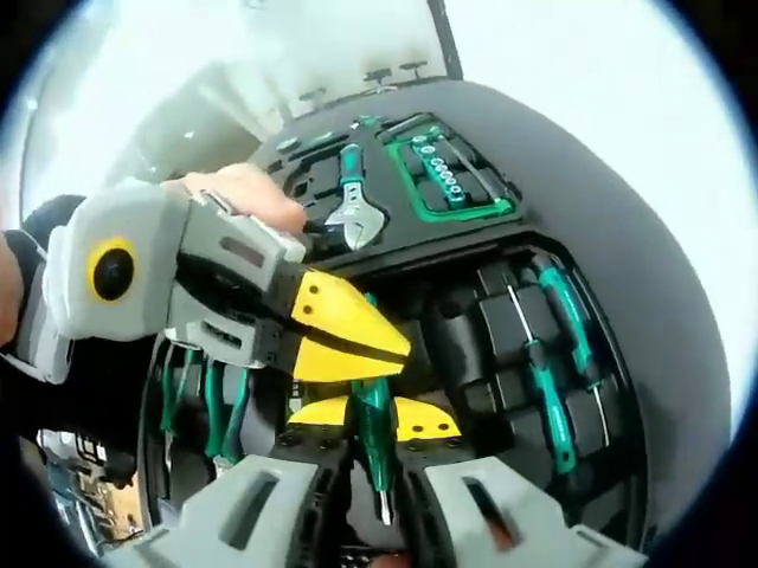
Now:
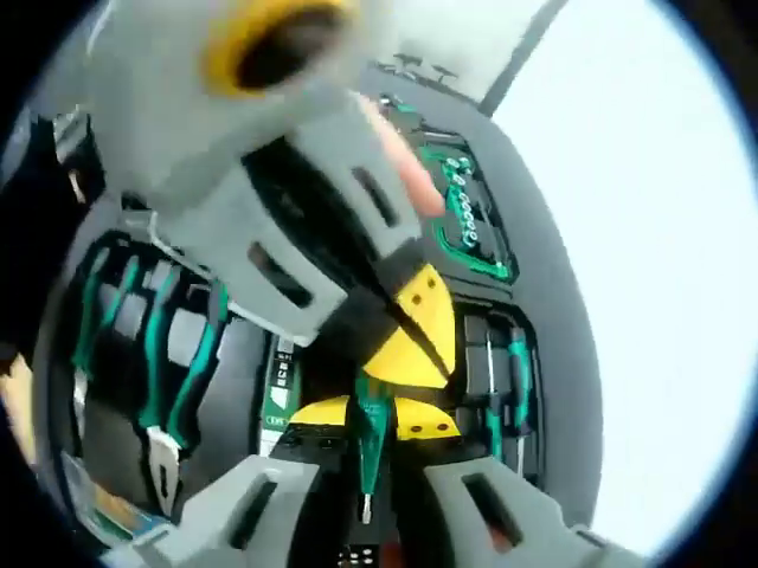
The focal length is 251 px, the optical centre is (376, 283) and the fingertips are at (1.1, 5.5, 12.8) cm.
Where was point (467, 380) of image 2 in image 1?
[491, 339]
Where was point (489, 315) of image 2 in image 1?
[506, 255]
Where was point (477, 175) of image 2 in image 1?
[452, 134]
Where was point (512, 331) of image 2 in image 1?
[536, 261]
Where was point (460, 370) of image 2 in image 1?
[483, 331]
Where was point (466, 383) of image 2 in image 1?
[491, 343]
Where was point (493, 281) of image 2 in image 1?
[492, 219]
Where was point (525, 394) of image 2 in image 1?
[578, 329]
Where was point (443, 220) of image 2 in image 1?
[421, 193]
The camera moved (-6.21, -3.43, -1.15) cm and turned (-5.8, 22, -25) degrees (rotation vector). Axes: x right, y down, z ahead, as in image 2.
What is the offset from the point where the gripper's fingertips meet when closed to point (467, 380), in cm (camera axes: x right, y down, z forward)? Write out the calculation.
In image 1: (491, 339)
Lens distortion: small
With the camera's turn undone = (491, 339) rotated by (5.8, -22, 25) degrees = (364, 330)
Disparity in x = 364 - 467 = -103 px
Pixels from centre = 364 - 376 = -12 px
Depth = (focal length * move right - pixels from centre * move ahead) / disparity = (251 * (-6.21) - (-12) * (-1.15)) / (-103) = (-1558.71 - 13.8) / (-103) = -1572.51 / (-103) = 15.3 cm
Right of the camera ~ 6.1 cm
Down from the camera ~ 6.6 cm
From the fingertips = (right, down, depth) - fingertips = (6.1, 6.6, 15.3) - (1.1, 5.5, 12.8) = (5.0, 1.1, 2.5) cm
Would closing now pinch that exact spot? no
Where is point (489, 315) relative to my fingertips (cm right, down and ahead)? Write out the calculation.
In image 1: (506, 255)
Lens distortion: small
With the camera's turn undone = (506, 255) rotated by (5.8, -22, 25) degrees = (407, 266)
Disparity in x = 407 - 489 = -82 px
Pixels from centre = 407 - 376 = 31 px
Depth = (focal length * move right - pixels from centre * move ahead) / disparity = (251 * (-6.21) - 31 * (-1.15)) / (-82) = (-1558.71 - (-35.65)) / (-82) = -1523.06 / (-82) = 18.6 cm
Right of the camera ~ 9.0 cm
Down from the camera ~ 2.6 cm
From the fingertips = (right, down, depth) - fingertips = (9.0, 2.6, 18.6) - (1.1, 5.5, 12.8) = (7.9, -2.9, 5.8) cm
Would closing now pinch that exact spot? no
